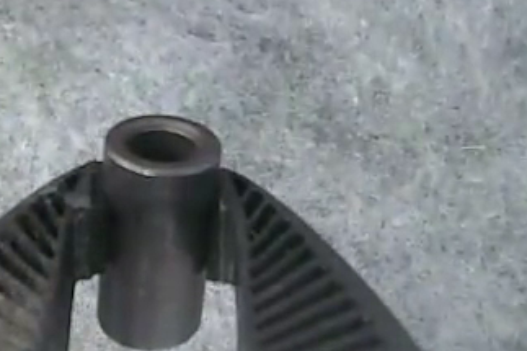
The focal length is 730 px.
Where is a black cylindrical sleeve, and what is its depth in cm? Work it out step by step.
Position in the image: (157, 250)
Opposite edges: (151, 350), (161, 117)
Span in pixels = √((161 − 151)² + (350 − 117)²) = 233 px
True span ≈ 4.0 cm
Distance = focal length × true span ÷ span in pixels = 730 × 4.0 ÷ 233 = 12.5 cm
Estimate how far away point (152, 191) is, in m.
0.12
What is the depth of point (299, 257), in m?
0.11
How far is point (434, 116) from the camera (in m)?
0.17
